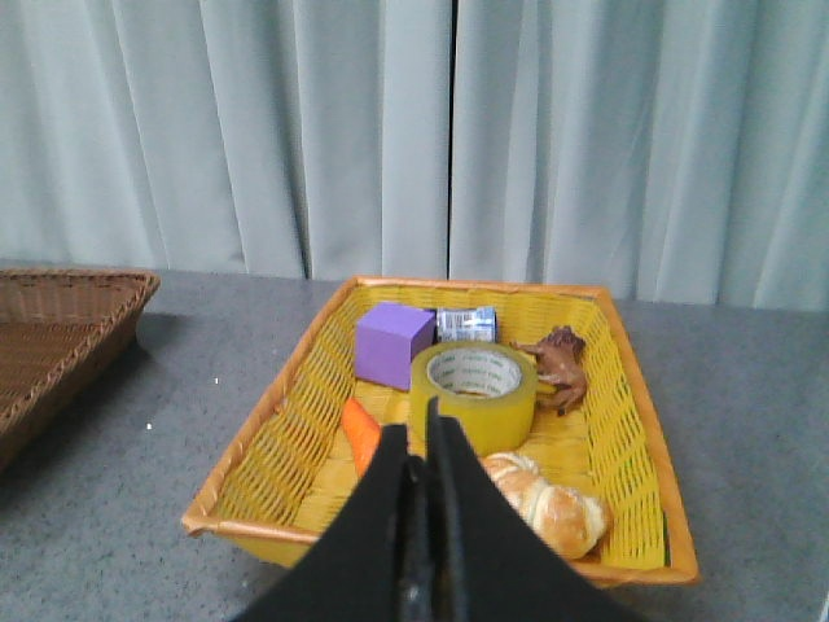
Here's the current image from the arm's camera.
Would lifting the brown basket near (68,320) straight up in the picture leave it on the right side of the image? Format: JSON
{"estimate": "no"}

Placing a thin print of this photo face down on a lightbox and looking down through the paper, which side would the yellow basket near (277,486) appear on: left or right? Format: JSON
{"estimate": "right"}

